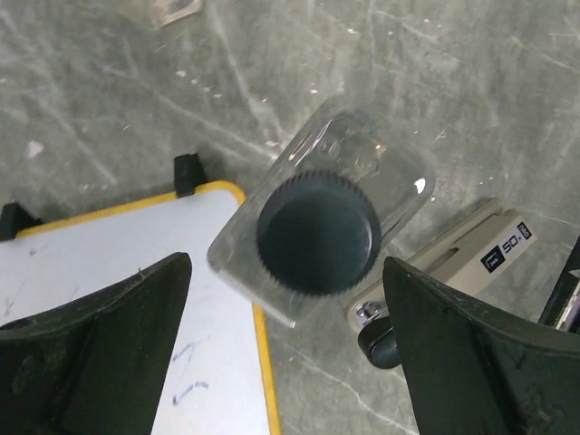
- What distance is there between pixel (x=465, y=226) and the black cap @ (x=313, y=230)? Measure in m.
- 0.214 m
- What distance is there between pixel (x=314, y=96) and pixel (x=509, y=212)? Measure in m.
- 0.162 m
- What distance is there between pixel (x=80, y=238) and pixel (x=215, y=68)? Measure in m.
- 0.159 m
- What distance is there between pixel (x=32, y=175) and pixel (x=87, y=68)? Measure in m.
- 0.100 m
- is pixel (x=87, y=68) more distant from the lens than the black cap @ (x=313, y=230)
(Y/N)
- Y
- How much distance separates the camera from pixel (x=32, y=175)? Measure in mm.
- 287 mm
